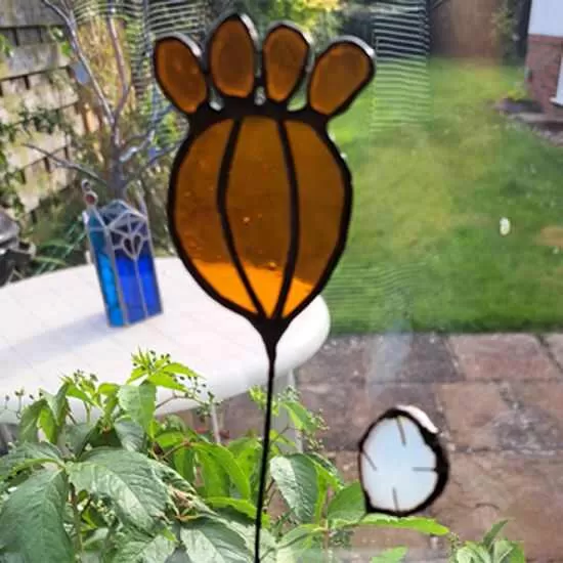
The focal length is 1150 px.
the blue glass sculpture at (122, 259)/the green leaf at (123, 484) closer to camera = green leaf
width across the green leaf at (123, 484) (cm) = 5.1
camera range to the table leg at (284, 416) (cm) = 192.1
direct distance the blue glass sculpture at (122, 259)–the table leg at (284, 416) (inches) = 14.8
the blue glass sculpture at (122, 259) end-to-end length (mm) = 240
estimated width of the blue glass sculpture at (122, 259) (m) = 0.096
